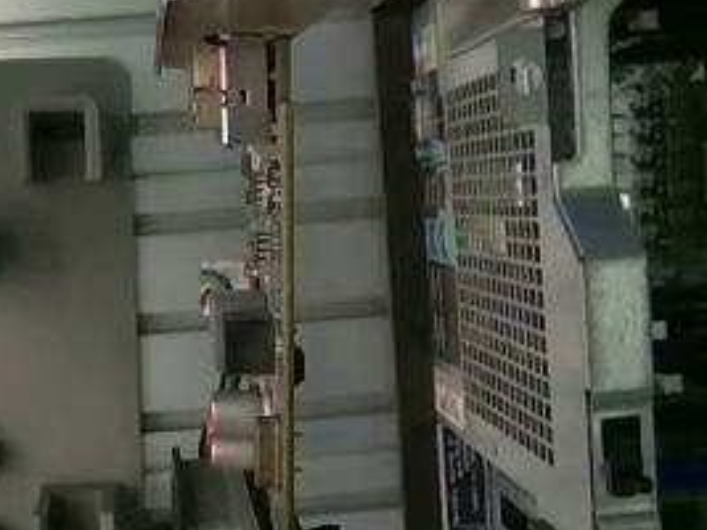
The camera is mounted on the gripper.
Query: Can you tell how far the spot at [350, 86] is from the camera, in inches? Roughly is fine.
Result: ~17 in
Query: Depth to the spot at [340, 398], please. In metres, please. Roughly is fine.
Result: ~0.43 m
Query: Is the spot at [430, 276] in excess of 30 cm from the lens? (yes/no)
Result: yes
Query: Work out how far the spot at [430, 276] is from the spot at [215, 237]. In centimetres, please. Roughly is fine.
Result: ~9 cm
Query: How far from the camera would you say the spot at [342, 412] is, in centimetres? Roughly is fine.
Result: ~43 cm
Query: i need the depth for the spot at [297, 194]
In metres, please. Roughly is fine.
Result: ~0.42 m
